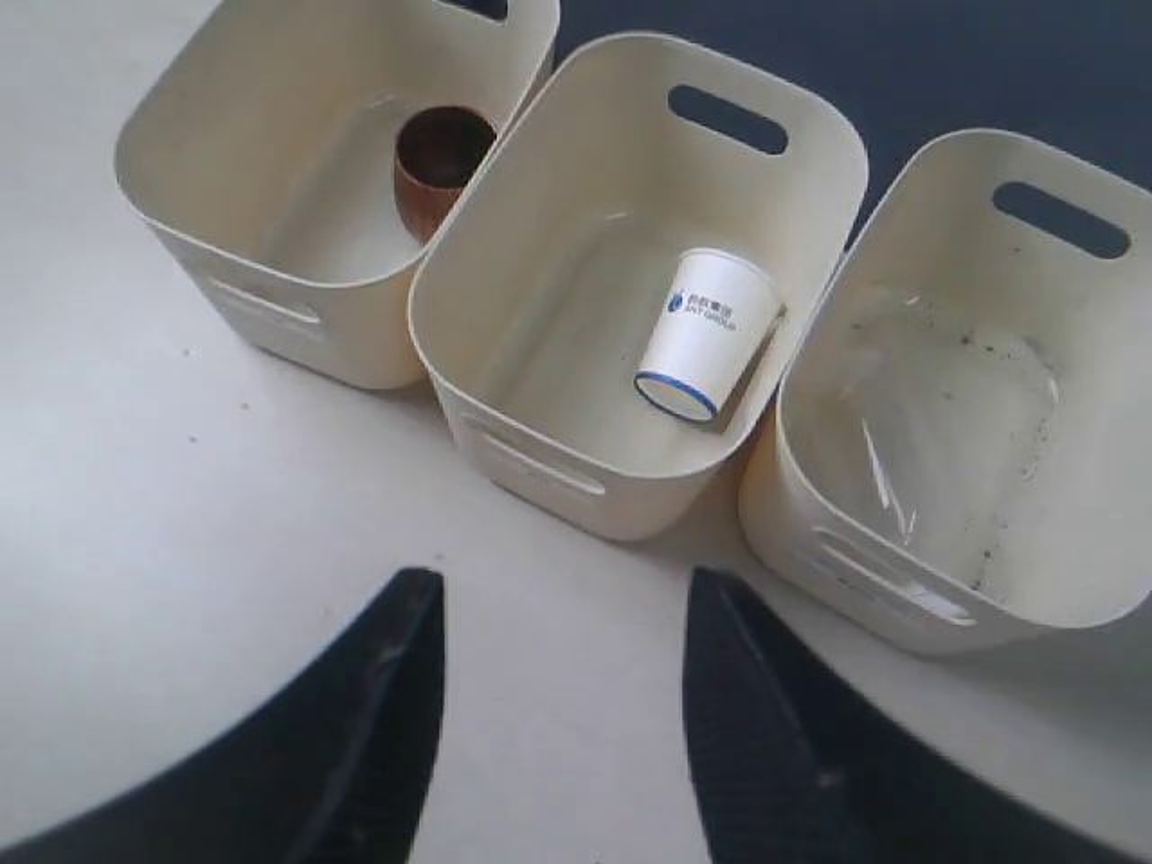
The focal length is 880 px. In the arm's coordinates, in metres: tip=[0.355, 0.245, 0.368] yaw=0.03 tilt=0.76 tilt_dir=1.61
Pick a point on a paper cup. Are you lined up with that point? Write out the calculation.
Paper cup: pixel (722, 306)
Where the gripper would land if lowered straight down: (564, 735)
Gap right in the picture ≈ 0.088 m
Gap up in the picture ≈ 0.227 m
Picture right, in the arm's axes = (cos(yaw), sin(yaw)) = (cos(0.03), sin(0.03)) = (1.000, 0.030)
Picture up, in the arm's axes = (-sin(yaw), cos(yaw)) = (-0.030, 1.000)
Move = gap right · picture right + gap up · picture up = 0.088 · (1.000, 0.030) + 0.227 · (-0.030, 1.000) = (0.081, 0.230) m
Target = tip + move = (0.355, 0.245) + (0.081, 0.230) = (0.436, 0.475) m
Length of the move = √(0.081² + 0.230²) = 0.244 m
Lined up (within 0.02 m)? 0.244 ≥ 0.02, so no
